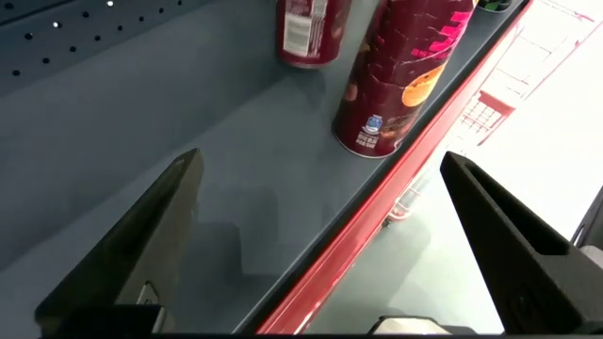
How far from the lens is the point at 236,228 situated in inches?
8.84

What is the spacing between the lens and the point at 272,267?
0.694ft

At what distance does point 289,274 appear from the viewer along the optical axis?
211 mm

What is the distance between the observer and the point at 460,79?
34.5cm

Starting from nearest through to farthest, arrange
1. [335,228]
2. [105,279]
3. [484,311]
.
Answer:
[105,279]
[335,228]
[484,311]

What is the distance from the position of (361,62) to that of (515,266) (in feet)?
0.585

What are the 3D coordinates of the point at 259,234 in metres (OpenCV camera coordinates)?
(-0.031, 0.043, 0.224)

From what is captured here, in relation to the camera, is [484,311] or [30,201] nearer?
[30,201]

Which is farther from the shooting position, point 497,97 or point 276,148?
point 497,97

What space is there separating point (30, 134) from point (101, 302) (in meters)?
0.265

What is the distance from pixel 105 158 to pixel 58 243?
0.071 m

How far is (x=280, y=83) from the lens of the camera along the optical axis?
31.1cm

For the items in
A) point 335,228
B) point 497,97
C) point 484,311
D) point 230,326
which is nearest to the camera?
point 230,326

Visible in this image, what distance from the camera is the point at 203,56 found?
321mm

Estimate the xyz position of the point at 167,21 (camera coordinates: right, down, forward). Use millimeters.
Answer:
(-152, -174, 346)

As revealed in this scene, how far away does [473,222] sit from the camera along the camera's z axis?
0.341ft

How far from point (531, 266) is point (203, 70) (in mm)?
309

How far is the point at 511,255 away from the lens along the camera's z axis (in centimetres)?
8.5

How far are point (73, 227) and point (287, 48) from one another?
220mm

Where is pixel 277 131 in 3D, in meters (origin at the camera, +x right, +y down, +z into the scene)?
(-0.022, -0.039, 0.277)

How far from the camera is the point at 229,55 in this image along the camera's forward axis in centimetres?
32.6

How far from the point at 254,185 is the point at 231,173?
0.073ft

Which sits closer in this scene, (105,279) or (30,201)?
(105,279)
